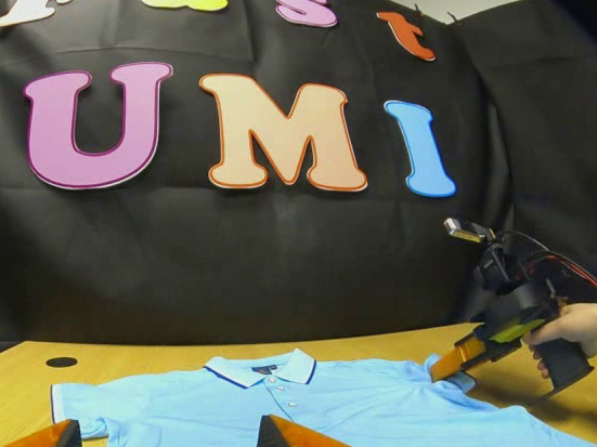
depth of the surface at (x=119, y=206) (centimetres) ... 56.0
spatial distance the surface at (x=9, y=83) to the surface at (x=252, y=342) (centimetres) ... 81.3
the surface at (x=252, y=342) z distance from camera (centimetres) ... 62.7
